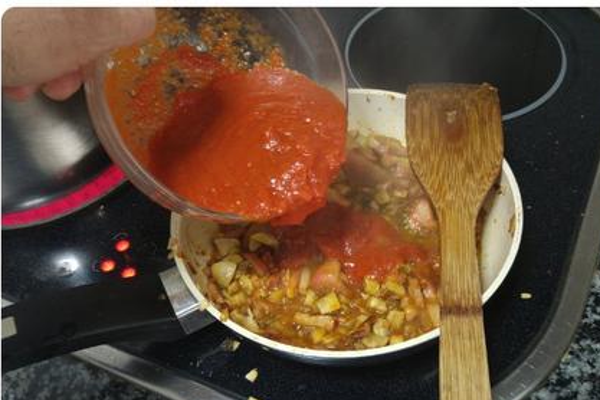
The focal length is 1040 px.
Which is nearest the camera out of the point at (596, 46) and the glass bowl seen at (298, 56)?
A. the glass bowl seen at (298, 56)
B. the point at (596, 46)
A
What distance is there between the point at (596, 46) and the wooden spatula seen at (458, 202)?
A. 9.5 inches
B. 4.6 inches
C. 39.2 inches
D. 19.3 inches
A
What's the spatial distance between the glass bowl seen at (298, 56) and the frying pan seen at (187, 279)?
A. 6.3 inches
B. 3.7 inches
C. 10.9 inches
A
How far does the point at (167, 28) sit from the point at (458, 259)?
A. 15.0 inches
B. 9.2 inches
B
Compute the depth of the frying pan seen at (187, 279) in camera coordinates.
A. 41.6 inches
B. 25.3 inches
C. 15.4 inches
B
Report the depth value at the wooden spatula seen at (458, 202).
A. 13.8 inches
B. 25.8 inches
B
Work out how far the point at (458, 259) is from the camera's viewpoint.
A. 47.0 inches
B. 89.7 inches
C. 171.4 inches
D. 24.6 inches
D
